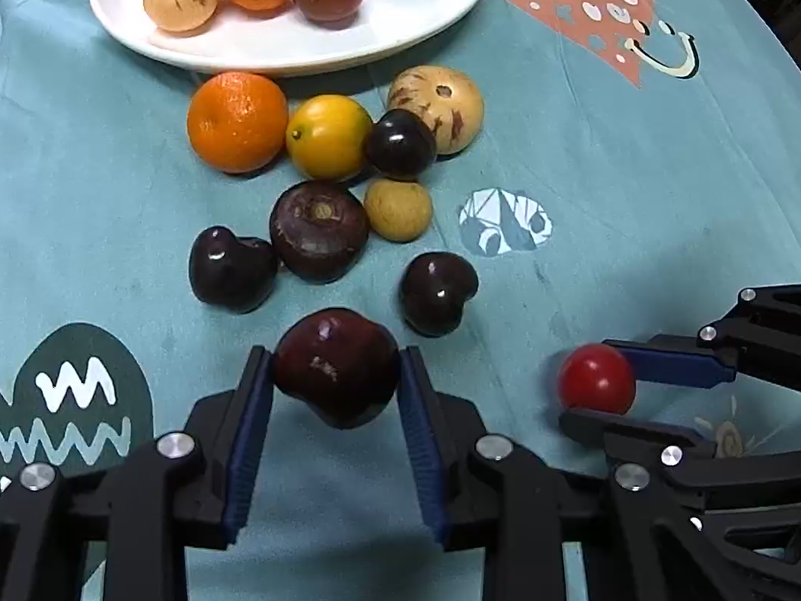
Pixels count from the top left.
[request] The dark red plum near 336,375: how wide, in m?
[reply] Roughly 0.031 m.
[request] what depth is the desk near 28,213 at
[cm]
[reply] Roughly 20.3 cm.
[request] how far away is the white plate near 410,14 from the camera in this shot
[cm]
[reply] Roughly 24.6 cm.
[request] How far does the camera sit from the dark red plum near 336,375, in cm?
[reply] Roughly 10.8 cm.
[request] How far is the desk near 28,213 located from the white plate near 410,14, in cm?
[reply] Roughly 23.6 cm.
